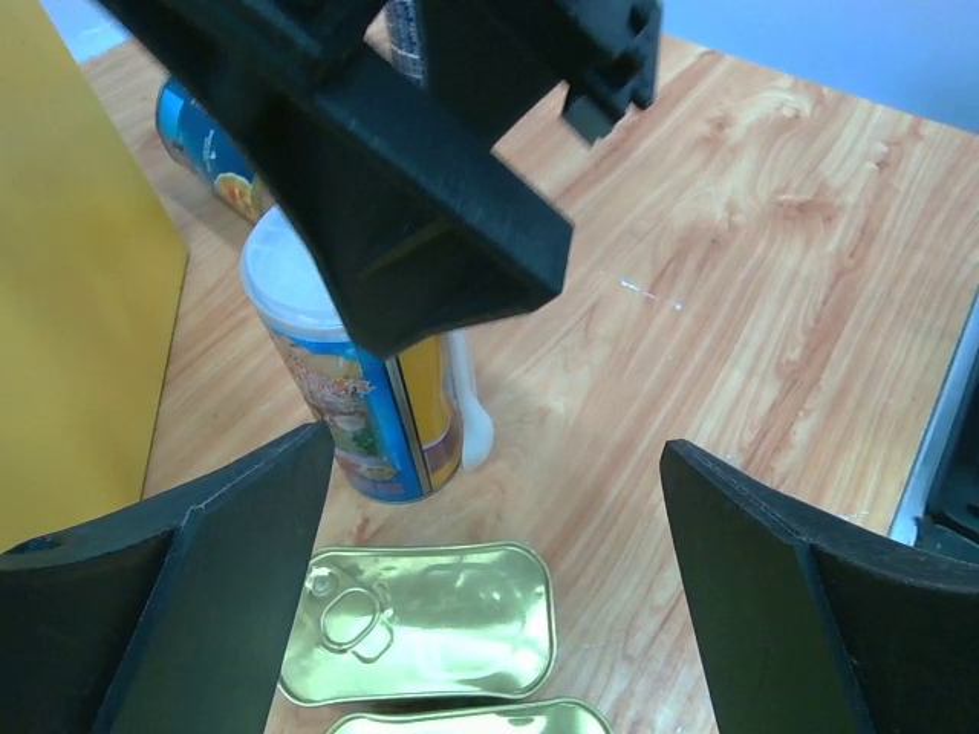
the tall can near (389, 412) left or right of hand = Left.
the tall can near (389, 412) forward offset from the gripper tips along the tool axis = 2.0 in.
